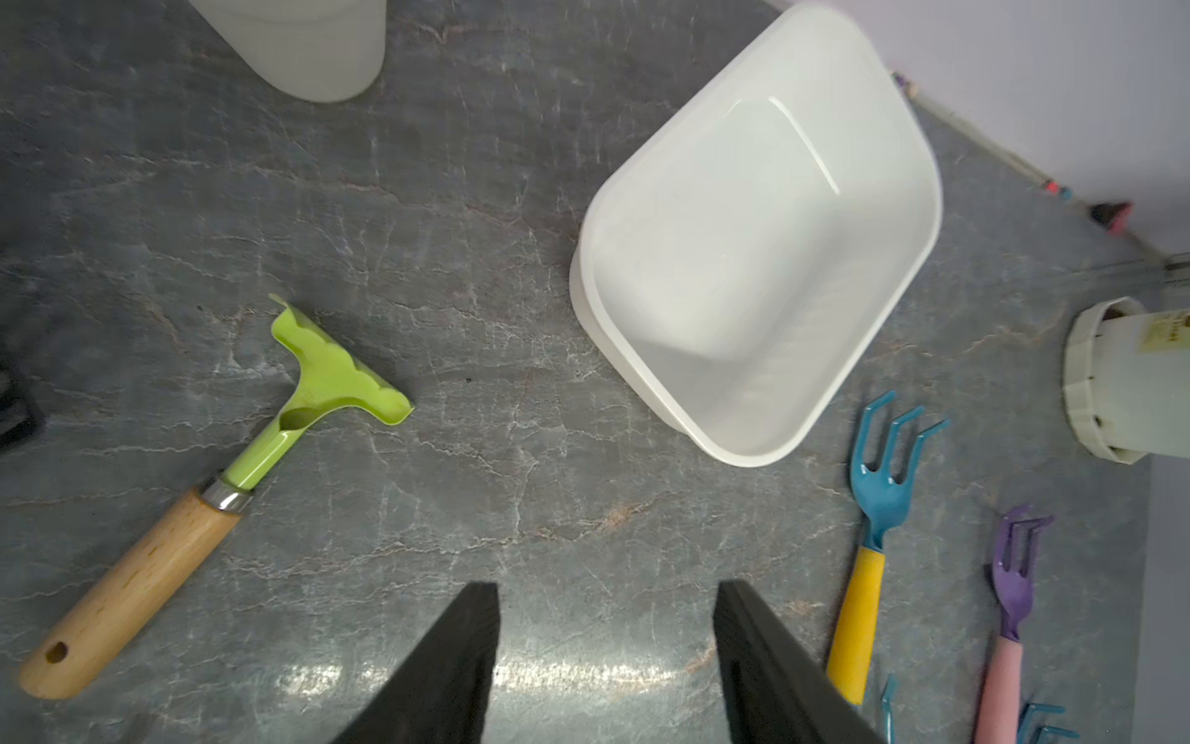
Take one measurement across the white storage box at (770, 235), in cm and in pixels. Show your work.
Real span ≈ 16.7 cm
Edge pixels: (664, 124), (872, 341)
Span in pixels = √((872 − 664)² + (341 − 124)²) = 301 px
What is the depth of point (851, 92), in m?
0.276
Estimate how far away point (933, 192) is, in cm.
27.4
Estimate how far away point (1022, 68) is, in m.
0.351
